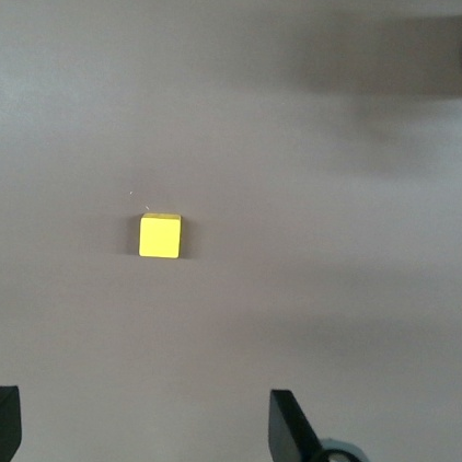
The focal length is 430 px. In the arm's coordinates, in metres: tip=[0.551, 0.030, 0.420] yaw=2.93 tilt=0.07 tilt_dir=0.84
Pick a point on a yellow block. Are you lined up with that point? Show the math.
Yellow block: pixel (160, 228)
Going straight down, the gripper lands at: (175, 241)
Offset right in the picture ≈ -0.018 m
Offset up in the picture ≈ 0.018 m
Picture right, in the arm's axes = (cos(yaw), sin(yaw)) = (cos(2.93), sin(2.93)) = (-0.978, 0.210)
Picture up, in the arm's axes = (-sin(yaw), cos(yaw)) = (-0.210, -0.978)
Move = offset right * picture right + offset up * picture up = -0.018 * (-0.978, 0.210) + 0.018 * (-0.210, -0.978) = (0.014, -0.021) m
Target = tip + move = (0.551, 0.030) + (0.014, -0.021) = (0.565, 0.009) m
Length of the move = sqrt(0.014^2 + (-0.021)^2) = 0.025 m
Lined up (within 0.02 m)? 0.025 >= 0.02, so no
